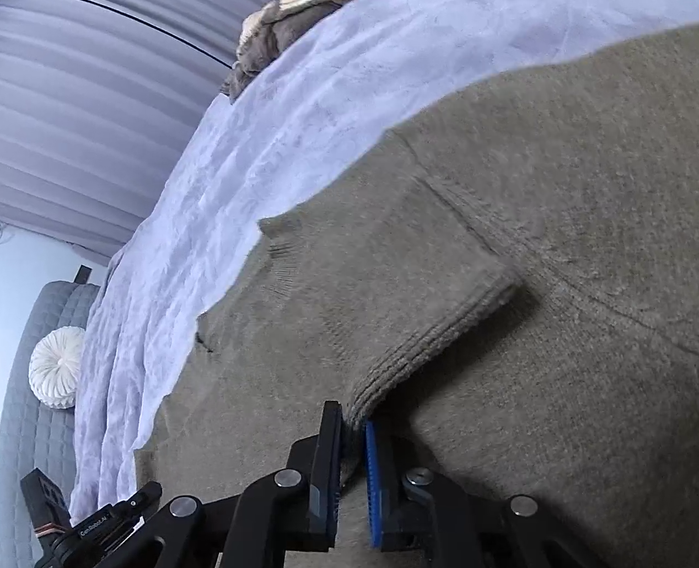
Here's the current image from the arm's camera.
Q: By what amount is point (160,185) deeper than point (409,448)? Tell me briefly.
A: Compared with point (409,448), point (160,185) is farther from the lens by 61.2 inches.
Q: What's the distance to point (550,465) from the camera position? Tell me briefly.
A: Measured from the camera, point (550,465) is 2.7 inches away.
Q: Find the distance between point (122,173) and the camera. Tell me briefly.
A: From the lens, point (122,173) is about 59.4 inches away.
